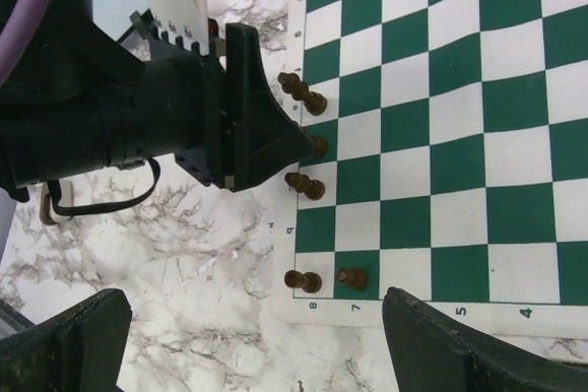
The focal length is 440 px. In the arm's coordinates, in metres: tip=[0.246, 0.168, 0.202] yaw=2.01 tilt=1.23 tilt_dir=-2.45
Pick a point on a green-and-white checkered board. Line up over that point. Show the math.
Green-and-white checkered board: at (502, 172)
Spot straight below the gripper: (428, 329)
Gap right in the image ~ 0.060 m
Gap up in the image ~ 0.097 m
Image right, in the arm's axes = (cos(yaw), sin(yaw)) = (cos(2.01), sin(2.01)) = (-0.425, 0.905)
Image up, in the arm's axes = (-sin(yaw), cos(yaw)) = (-0.905, -0.425)
Move = gap right * image right + gap up * image up = 0.060 * (-0.425, 0.905) + 0.097 * (-0.905, -0.425) = (-0.113, 0.013) m
New position = tip + move = (0.246, 0.168) + (-0.113, 0.013) = (0.133, 0.181) m
Length of the move = sqrt((-0.113)**2 + 0.013**2) = 0.114 m
Lined up before moving (within 0.02 m)? 0.114 >= 0.02, so no
